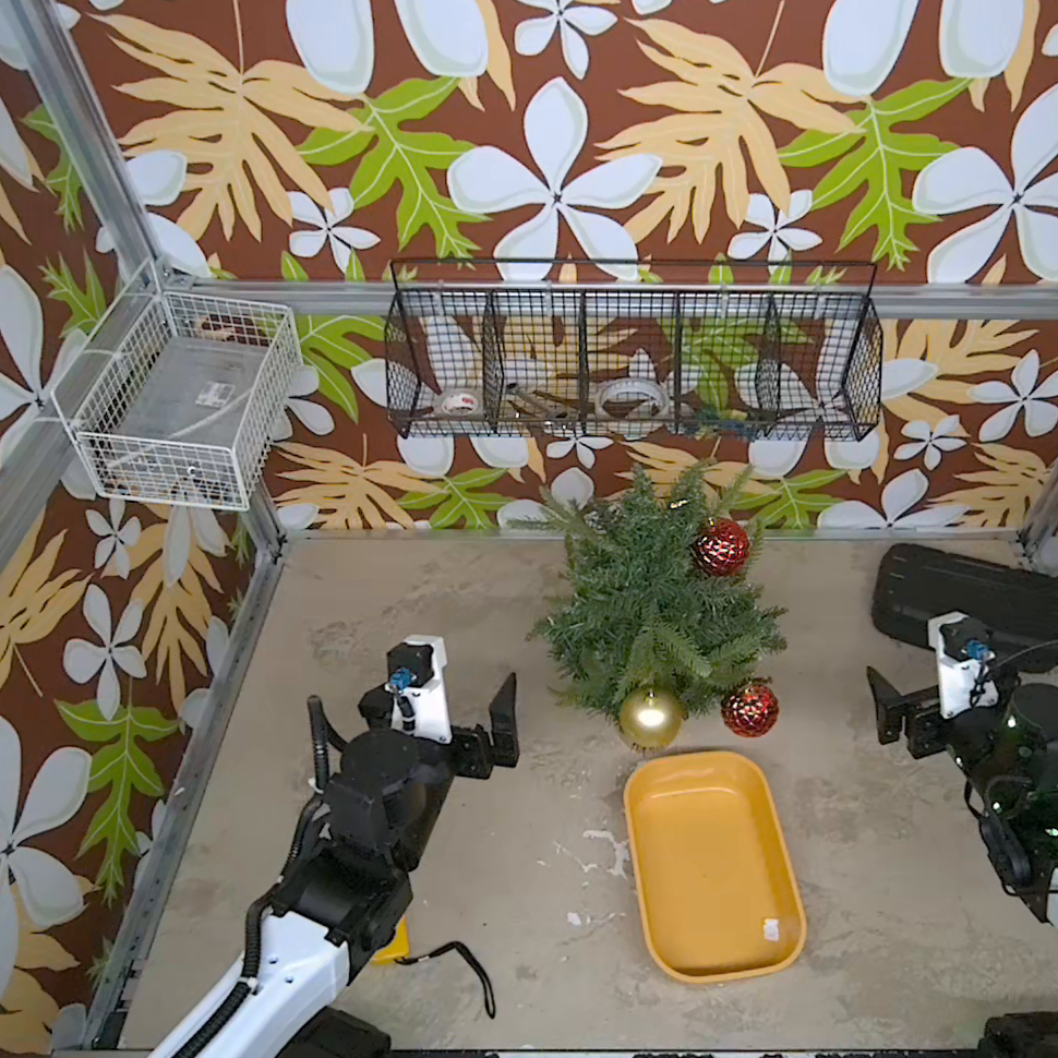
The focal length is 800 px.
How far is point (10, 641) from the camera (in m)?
0.723
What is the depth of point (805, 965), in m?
0.836
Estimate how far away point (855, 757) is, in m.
0.994
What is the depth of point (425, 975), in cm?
83.2
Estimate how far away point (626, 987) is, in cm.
82.6
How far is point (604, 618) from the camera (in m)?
0.761
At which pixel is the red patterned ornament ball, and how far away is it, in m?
(721, 546), 0.735 m
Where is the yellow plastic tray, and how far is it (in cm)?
(720, 903), 85.8 cm
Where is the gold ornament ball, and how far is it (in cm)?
(650, 717), 73.0 cm
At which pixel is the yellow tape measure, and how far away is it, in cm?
(488, 995), 81.6 cm
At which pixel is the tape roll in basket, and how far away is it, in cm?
(647, 395), 99.5 cm
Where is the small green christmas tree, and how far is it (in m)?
(630, 604), 0.782 m
